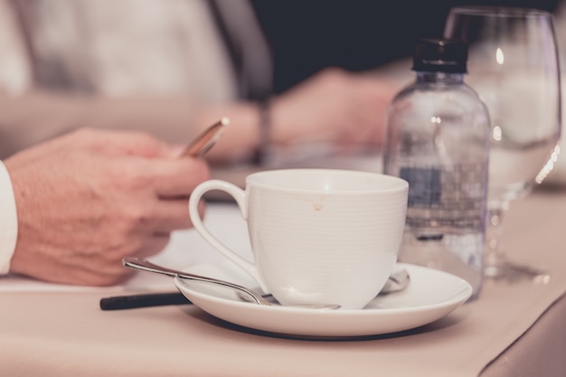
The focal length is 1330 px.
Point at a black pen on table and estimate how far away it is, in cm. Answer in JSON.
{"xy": [143, 300], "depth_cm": 73.6}
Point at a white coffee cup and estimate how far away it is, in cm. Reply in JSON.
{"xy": [316, 232], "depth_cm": 68.0}
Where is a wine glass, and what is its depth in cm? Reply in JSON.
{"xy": [512, 107], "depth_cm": 88.9}
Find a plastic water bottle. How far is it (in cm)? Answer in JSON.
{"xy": [441, 162], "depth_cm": 81.4}
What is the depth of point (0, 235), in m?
0.806
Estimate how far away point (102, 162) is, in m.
0.815
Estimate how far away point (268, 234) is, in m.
0.698
